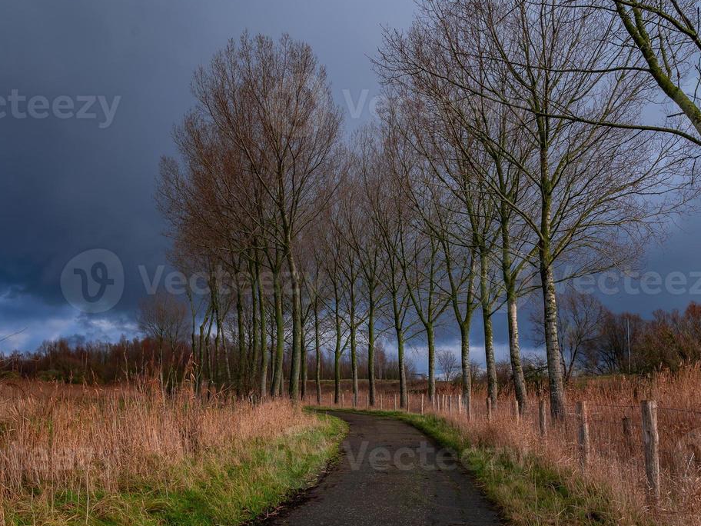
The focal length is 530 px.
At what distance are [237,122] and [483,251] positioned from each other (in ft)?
30.0

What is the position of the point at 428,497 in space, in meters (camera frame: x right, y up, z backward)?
(1.11, -3.33, -7.23)

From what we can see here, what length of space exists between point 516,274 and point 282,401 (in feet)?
27.5

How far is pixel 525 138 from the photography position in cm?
1394

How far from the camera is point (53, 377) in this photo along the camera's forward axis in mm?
9650

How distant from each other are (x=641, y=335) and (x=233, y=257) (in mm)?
47280

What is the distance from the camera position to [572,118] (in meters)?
7.72

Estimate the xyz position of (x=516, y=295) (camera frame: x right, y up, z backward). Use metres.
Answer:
(5.08, -1.03, -16.09)

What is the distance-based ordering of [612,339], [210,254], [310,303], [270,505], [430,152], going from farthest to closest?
1. [612,339]
2. [310,303]
3. [210,254]
4. [430,152]
5. [270,505]

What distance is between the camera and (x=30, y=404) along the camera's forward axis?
6.98m

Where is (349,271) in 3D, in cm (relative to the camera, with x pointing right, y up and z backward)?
(-6, -56, -3002)

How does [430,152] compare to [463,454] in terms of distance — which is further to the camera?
[430,152]

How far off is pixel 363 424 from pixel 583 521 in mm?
14394

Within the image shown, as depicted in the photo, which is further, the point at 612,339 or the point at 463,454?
the point at 612,339

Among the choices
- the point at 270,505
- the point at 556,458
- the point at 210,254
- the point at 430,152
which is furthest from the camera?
the point at 210,254

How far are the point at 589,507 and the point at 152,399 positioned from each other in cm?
667

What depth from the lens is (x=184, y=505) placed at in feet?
19.3

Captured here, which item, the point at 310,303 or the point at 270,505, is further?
the point at 310,303

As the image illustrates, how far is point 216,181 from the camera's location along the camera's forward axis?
1837cm

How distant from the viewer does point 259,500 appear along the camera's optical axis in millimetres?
6728

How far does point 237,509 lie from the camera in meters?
6.16

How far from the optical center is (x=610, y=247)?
14811 mm

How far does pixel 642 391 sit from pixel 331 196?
40.4 feet
